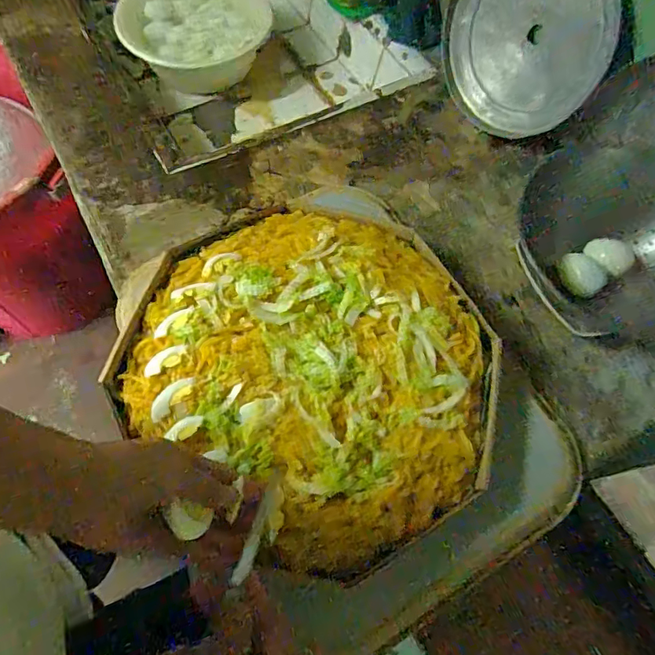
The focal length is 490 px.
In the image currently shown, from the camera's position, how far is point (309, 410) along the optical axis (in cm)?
45.2

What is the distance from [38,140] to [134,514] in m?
0.94

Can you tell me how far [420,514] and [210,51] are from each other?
2.348 feet

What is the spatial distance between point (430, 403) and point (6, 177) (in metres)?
1.00

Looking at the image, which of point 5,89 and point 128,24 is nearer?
point 128,24

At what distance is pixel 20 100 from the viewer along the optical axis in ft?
3.47

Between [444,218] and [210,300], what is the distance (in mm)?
321

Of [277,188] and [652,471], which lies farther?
[652,471]

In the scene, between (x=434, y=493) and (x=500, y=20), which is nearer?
(x=434, y=493)

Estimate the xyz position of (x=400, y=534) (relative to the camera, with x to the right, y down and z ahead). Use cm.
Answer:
(6.1, 17.3, 42.4)

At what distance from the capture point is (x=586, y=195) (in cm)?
57.4

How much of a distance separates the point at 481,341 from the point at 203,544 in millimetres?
312

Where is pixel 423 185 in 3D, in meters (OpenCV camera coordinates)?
(0.128, -0.189, 0.648)

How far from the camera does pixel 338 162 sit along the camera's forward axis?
2.129 feet

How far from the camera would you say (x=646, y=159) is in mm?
548

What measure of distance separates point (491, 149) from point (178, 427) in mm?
536

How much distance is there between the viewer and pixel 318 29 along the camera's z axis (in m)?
0.83

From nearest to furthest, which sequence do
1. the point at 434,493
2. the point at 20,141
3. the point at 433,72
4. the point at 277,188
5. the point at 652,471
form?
the point at 434,493, the point at 277,188, the point at 433,72, the point at 20,141, the point at 652,471

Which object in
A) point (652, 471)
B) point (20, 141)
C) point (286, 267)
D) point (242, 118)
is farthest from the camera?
point (652, 471)

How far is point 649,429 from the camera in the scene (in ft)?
1.68

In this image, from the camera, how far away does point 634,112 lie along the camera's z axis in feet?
1.83

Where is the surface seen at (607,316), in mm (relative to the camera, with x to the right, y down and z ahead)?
(306, -13, 542)

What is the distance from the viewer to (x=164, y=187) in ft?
2.03
